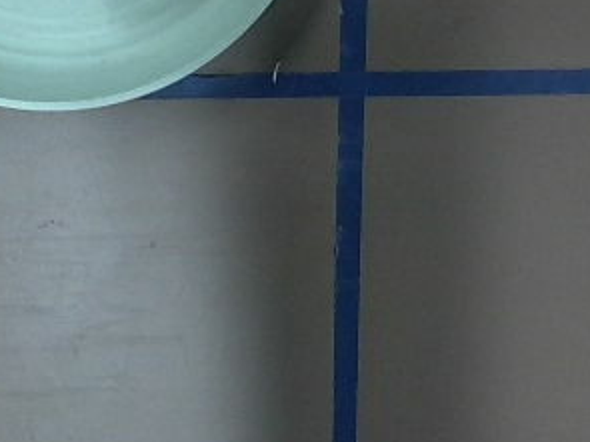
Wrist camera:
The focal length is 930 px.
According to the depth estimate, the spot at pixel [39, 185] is fourteen inches from the camera.
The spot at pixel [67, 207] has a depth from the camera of fourteen inches.
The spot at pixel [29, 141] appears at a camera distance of fourteen inches.
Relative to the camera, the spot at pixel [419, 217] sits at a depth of fifteen inches.
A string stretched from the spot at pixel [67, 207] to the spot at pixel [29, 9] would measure three inches.
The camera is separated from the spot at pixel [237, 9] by thirteen inches.
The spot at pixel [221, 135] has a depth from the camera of fourteen inches.
